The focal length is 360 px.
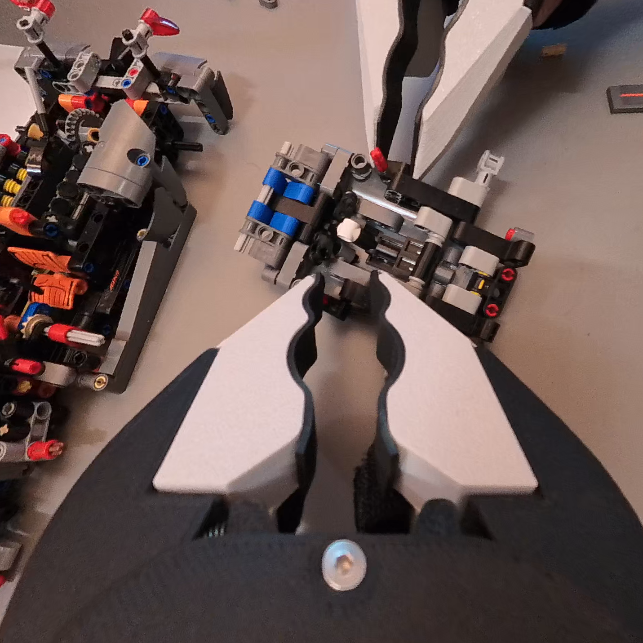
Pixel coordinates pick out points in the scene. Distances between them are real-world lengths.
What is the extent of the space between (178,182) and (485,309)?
6.28 inches

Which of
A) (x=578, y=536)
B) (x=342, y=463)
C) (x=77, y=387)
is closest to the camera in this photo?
(x=578, y=536)

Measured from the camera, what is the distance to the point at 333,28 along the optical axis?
0.760 ft

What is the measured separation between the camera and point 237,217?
0.649 feet

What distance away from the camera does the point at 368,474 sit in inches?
5.70

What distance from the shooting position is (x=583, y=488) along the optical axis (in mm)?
60

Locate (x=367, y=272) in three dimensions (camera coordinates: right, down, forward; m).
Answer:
(0.020, -0.021, 0.152)

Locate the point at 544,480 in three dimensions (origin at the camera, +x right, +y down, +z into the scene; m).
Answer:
(0.039, 0.028, 0.061)

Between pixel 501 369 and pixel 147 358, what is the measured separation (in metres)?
0.159

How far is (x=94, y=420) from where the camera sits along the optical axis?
17.5 centimetres

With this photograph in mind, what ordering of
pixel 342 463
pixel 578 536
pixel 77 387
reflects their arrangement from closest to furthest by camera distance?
1. pixel 578 536
2. pixel 342 463
3. pixel 77 387

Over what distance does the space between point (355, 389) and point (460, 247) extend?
0.076 meters

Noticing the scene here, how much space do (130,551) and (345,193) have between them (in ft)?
0.467

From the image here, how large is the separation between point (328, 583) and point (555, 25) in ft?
0.720

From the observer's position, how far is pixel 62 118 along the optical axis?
21.2 cm

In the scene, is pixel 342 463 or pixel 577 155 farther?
pixel 577 155

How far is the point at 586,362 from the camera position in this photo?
14.3 cm

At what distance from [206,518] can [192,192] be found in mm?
189

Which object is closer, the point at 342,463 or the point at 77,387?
the point at 342,463

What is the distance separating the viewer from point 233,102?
226mm

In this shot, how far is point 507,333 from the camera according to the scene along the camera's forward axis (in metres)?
0.152

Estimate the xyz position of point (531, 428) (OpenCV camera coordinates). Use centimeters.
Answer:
(4.2, 2.1, 7.0)
